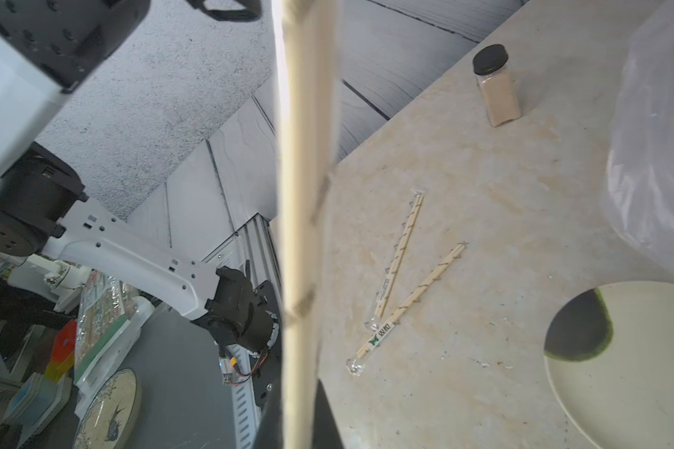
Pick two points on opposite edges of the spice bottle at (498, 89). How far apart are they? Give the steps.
Physical size ≈ 10.7 cm
Opposite edges: (486, 47), (508, 120)
Size in the image = √((508 − 486)² + (120 − 47)²) = 76 px
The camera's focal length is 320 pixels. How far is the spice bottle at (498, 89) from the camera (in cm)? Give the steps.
Depth = focal length × physical size / size in the image = 320 × 10.7 / 76 = 45.1 cm
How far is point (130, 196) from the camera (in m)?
0.657
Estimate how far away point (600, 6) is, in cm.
50.0
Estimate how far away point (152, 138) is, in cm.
60.6
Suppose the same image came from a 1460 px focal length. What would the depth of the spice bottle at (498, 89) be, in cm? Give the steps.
Depth = focal length × physical size / size in the image = 1460 × 10.7 / 76 = 205.6 cm
